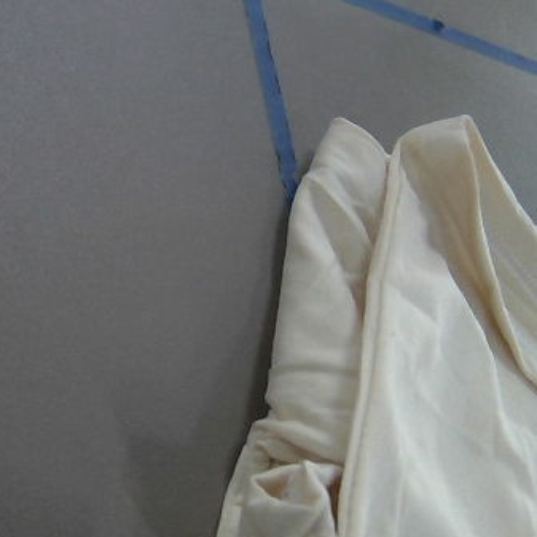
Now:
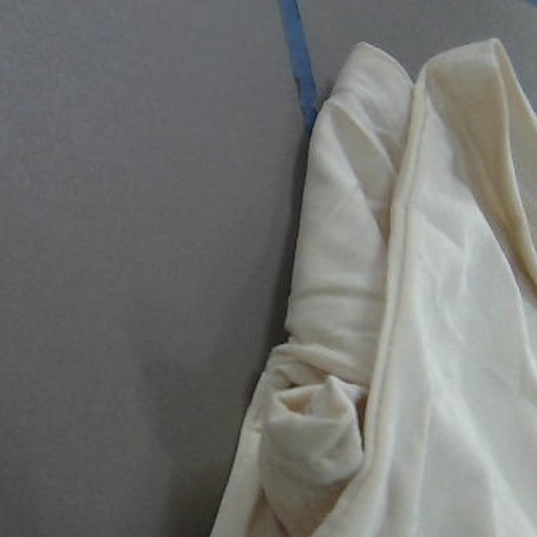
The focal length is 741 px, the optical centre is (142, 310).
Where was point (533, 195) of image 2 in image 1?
[506, 258]
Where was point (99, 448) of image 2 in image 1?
[85, 528]
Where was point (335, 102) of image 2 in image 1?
[313, 177]
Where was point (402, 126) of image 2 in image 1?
[378, 199]
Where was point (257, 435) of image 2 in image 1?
[238, 510]
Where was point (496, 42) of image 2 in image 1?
[467, 117]
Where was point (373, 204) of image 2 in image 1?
[350, 277]
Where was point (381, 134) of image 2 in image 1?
[358, 208]
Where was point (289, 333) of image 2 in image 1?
[269, 407]
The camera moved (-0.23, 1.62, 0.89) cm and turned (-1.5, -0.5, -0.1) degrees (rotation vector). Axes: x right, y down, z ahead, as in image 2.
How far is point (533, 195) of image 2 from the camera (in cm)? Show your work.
Match in image 1: (506, 258)
Lens distortion: small
With the camera's turn undone = (506, 258) rotated by (1.5, 0.5, 0.1) degrees = (515, 239)
Shift in y = 239 - 195 = 44 px
Pixels from centre = 239 - 310 = -71 px
Depth = (focal length * move down - pixels from centre * move ahead) / shift = (741 * 1.62 - (-71) * 0.89) / 44 = (1200.42 - (-63.19)) / 44 = 1263.61 / 44 = 28.7 cm
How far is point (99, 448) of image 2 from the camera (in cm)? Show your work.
Match in image 1: (85, 528)
Lens distortion: small
With the camera's turn undone = (85, 528) rotated by (1.5, 0.5, 0.1) degrees = (92, 507)
Shift in y = 507 - 448 = 59 px
Pixels from centre = 507 - 310 = 197 px
Depth = (focal length * move down - pixels from centre * move ahead) / shift = (741 * 1.62 - 197 * 0.89) / 59 = (1200.42 - 175.33) / 59 = 1025.09 / 59 = 17.4 cm
